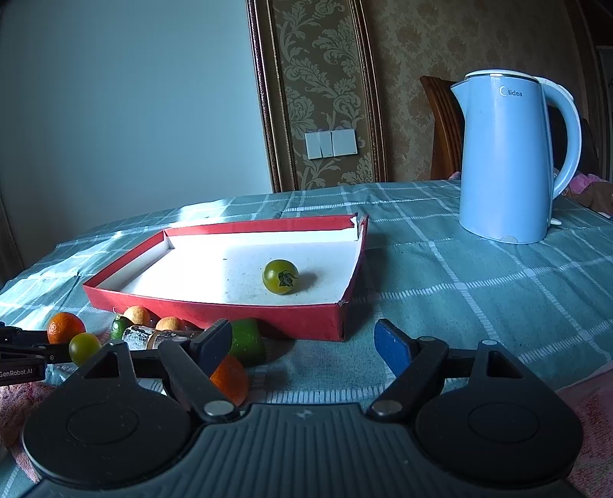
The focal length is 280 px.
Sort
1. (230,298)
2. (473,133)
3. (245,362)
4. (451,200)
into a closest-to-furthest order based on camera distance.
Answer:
(245,362), (230,298), (473,133), (451,200)

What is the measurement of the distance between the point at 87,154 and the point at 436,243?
114.5cm

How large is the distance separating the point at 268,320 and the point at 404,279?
0.482 ft

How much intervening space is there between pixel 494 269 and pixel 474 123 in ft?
0.660

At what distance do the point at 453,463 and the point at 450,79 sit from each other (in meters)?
1.356

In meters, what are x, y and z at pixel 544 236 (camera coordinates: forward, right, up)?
(0.301, 0.343, 0.026)

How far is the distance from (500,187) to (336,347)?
294mm

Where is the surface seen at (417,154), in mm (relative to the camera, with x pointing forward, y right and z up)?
(1037, 457, 400)

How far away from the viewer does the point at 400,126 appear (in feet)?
3.227

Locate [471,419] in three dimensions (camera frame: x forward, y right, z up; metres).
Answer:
(0.047, 0.036, -0.036)

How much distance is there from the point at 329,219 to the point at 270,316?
19.3cm

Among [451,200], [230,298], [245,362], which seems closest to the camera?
[245,362]

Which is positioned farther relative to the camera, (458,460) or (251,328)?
(251,328)

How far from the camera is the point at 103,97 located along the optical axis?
2.425ft

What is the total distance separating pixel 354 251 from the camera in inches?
13.28

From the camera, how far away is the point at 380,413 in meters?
0.054

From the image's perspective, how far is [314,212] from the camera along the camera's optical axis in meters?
0.520

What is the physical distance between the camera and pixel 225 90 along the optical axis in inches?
31.83

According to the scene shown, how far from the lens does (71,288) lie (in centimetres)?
35.5

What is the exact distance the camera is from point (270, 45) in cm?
73.7

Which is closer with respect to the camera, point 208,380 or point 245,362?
point 208,380

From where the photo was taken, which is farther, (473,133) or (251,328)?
(473,133)

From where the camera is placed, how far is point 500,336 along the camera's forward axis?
177 mm
